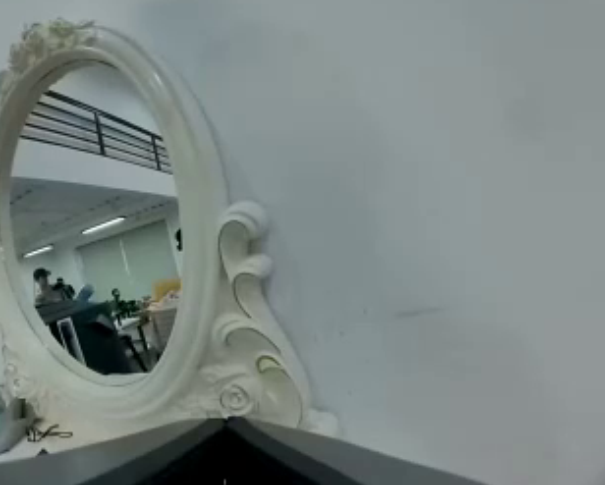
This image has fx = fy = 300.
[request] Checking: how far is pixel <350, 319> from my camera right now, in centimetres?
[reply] about 36.9 centimetres
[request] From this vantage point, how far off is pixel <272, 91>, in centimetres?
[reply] about 33.7 centimetres
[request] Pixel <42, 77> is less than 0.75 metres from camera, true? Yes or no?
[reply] yes
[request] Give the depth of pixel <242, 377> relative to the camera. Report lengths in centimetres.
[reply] about 34.8 centimetres
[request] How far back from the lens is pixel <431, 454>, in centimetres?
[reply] about 37.0 centimetres
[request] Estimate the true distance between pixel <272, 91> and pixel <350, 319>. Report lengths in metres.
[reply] about 0.289 metres
